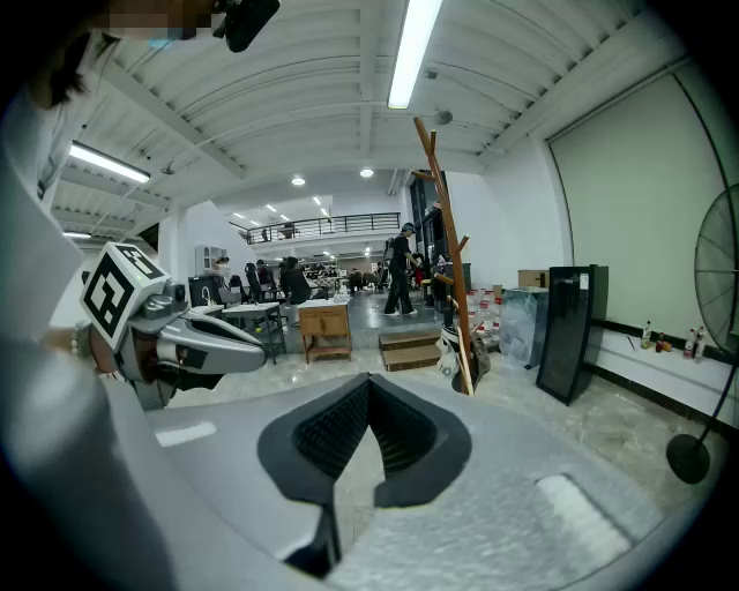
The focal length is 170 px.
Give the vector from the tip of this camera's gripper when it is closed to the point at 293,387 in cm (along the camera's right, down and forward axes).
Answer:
(-77.1, 92.1, 147.4)

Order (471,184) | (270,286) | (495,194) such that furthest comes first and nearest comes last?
(270,286) > (471,184) > (495,194)

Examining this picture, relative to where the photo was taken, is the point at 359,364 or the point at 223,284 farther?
the point at 223,284

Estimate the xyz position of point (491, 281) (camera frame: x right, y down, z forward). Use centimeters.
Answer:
(198.7, -18.5, 252.0)

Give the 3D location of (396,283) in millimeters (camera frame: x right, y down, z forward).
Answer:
(460, -155, 2965)

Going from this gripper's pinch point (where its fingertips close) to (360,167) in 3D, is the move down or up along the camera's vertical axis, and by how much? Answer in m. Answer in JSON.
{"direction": "up", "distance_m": 1.822}

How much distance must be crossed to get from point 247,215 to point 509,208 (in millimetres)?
8081

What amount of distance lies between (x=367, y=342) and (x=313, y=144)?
2.81m

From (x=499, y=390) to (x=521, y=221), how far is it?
2.05m

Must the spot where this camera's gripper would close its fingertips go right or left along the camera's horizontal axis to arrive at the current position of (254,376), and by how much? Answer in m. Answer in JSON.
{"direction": "left", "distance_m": 1.355}

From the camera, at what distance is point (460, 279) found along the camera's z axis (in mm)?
570

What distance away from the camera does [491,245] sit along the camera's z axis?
2421mm

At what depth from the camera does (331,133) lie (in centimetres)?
167.5

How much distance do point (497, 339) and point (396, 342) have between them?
4.278 ft

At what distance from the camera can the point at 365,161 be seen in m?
2.04

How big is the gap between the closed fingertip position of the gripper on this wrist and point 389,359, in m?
1.92

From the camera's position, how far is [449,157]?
83.23 inches

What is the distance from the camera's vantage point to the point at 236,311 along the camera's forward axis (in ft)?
6.33

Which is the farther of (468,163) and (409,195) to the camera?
(409,195)

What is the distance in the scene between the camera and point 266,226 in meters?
5.96

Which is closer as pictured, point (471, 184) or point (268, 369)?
point (268, 369)

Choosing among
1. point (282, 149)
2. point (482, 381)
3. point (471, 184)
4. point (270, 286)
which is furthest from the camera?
point (270, 286)

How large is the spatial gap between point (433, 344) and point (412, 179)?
6.02 m

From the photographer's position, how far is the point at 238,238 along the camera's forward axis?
4.74m

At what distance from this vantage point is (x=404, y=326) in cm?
246.7

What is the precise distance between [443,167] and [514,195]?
1.10 m

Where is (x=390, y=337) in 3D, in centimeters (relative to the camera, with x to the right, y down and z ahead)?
(28.0, 60.3, 226.8)
